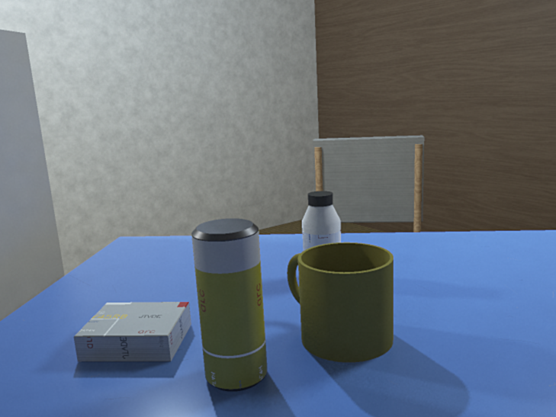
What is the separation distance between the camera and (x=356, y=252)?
1.690 feet

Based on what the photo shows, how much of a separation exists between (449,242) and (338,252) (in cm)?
31.1

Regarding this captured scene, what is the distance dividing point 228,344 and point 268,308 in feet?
0.556

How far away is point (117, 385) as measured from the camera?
439 millimetres

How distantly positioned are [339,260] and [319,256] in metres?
0.022

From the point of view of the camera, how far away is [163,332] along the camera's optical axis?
47.0 centimetres

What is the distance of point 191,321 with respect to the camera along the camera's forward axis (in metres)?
0.541

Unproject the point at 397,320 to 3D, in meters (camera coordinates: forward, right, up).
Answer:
(0.528, 0.122, -0.115)

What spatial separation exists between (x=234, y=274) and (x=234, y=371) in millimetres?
82

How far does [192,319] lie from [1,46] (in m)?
0.526

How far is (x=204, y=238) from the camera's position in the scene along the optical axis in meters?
0.391

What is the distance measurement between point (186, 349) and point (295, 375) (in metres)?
0.115

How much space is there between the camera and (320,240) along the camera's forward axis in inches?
24.02

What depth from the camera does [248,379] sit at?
416 mm

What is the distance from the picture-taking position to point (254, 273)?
0.404m

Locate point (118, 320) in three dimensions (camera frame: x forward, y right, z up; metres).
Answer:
(0.500, -0.154, -0.108)

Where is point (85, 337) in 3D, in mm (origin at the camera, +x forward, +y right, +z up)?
(473, -176, -118)

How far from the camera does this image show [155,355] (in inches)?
18.53
